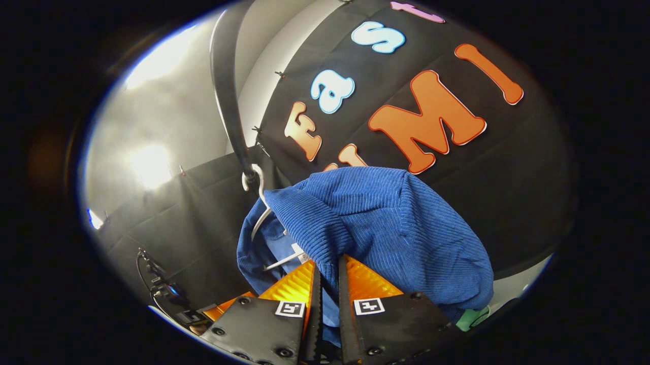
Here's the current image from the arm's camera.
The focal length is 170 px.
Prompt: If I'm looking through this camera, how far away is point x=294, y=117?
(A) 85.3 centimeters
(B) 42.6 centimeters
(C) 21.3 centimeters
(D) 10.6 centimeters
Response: A

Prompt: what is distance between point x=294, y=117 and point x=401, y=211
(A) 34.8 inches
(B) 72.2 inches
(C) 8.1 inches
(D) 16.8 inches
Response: A

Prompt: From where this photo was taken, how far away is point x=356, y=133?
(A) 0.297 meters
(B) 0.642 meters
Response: B

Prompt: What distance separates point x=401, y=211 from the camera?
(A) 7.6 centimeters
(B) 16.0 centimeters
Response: B

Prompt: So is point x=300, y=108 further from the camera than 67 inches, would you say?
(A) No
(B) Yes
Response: A

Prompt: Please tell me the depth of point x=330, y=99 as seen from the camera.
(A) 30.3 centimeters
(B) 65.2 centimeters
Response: B

